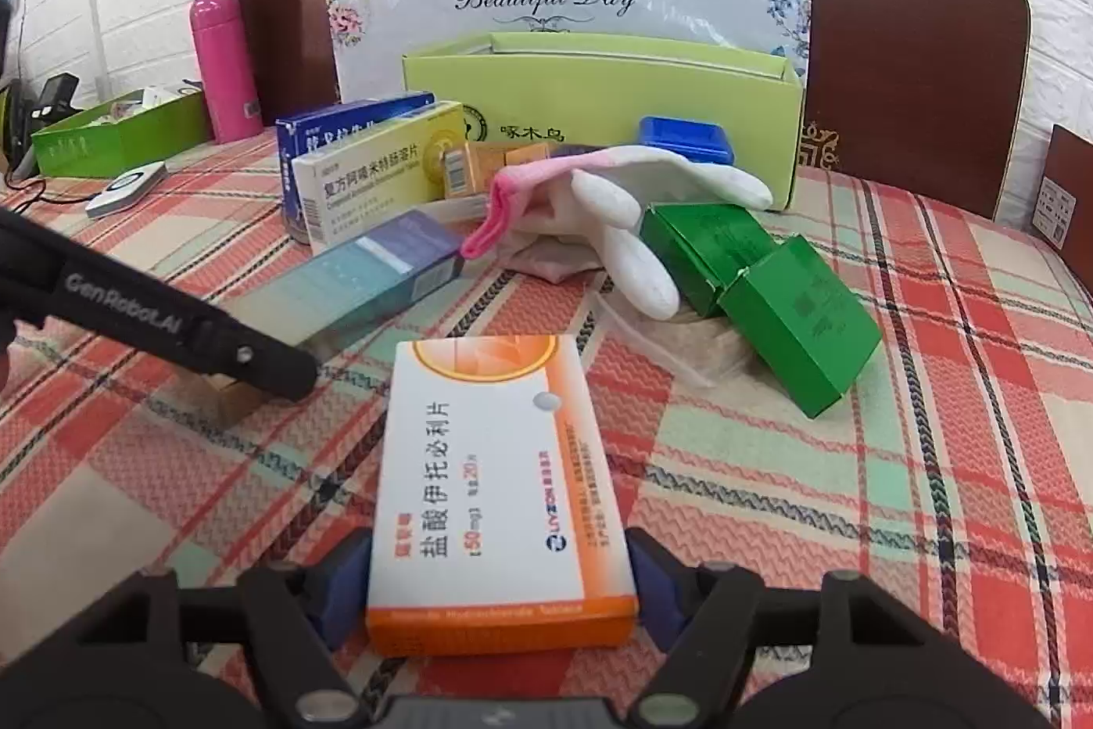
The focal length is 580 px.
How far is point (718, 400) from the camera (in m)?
0.210
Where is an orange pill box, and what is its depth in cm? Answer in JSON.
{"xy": [503, 486], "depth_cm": 14.2}
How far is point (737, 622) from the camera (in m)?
0.075
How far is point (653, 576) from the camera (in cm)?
11.1
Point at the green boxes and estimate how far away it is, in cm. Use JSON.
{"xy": [769, 291], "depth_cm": 20.7}
